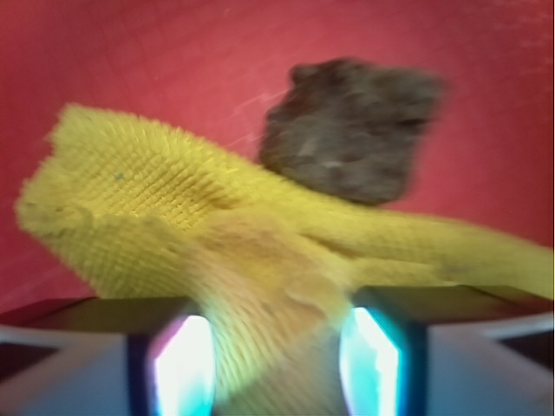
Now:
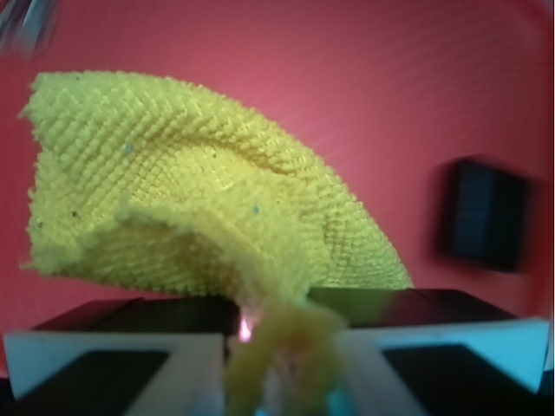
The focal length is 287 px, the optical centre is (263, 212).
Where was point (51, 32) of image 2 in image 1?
out of view
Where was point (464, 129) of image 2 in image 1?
out of view
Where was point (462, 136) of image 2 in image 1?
out of view
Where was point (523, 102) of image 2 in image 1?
out of view
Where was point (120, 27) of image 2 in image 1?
out of view
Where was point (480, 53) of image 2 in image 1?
out of view
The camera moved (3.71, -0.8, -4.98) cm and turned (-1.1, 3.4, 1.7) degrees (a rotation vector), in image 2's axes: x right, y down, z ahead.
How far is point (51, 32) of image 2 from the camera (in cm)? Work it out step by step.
Match in image 1: out of view, so can't triangulate
Depth ≈ 13.1 cm
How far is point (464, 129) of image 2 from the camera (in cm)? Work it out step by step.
Match in image 1: out of view, so can't triangulate
Depth ≈ 15.2 cm
